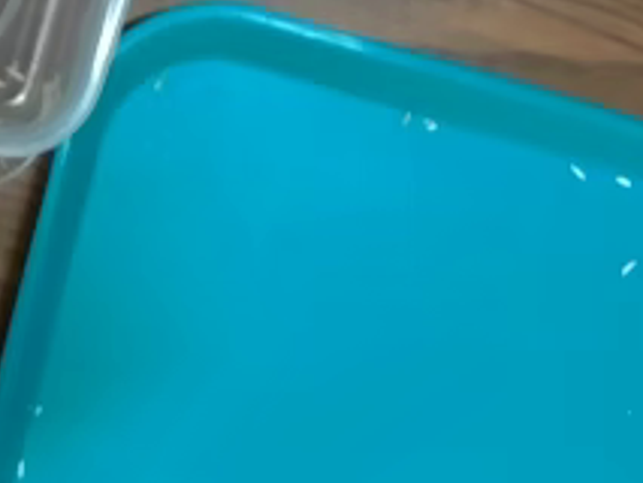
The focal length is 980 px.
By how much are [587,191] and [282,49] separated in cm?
11.5

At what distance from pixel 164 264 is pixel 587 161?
0.144 m

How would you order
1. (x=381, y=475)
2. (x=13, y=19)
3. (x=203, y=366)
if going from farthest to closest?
(x=381, y=475) → (x=203, y=366) → (x=13, y=19)

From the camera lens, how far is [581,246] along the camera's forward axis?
0.351m

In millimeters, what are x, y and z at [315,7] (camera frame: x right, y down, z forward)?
(-4, -72, 318)

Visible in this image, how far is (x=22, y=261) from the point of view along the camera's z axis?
0.296m

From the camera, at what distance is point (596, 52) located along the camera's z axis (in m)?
0.350

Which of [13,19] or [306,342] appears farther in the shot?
[306,342]

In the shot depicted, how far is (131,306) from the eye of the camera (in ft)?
1.002

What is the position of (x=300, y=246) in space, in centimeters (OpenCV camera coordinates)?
(-0.8, 0.2, 32.0)

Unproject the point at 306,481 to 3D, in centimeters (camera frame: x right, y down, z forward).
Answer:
(-0.6, 8.1, 33.0)

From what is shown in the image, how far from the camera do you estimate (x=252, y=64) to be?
1.018 feet

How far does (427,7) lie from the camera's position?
330mm

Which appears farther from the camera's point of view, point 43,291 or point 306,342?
point 306,342

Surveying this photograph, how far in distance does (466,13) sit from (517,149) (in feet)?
0.153

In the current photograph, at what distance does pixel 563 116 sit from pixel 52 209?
0.542 feet

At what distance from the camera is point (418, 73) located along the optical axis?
0.319 meters

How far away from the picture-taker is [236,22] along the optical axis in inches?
11.76

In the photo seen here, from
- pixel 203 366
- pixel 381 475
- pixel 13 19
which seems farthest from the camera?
pixel 381 475

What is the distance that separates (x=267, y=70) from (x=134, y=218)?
62 mm

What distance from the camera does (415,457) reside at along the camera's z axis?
341 millimetres

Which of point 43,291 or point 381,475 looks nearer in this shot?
point 43,291

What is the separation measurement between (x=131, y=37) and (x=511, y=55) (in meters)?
0.126
